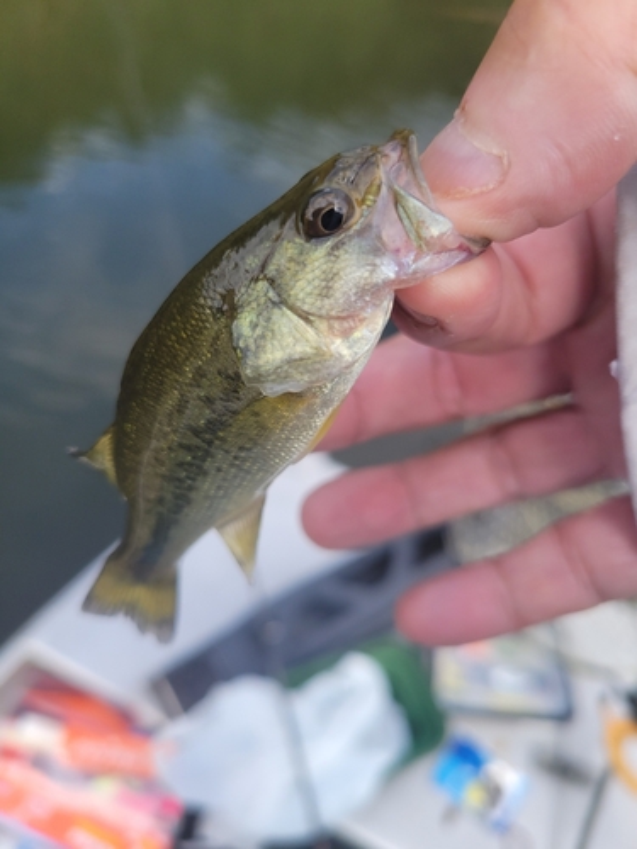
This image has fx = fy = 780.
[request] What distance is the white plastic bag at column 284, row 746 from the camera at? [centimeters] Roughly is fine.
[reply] 61 centimeters
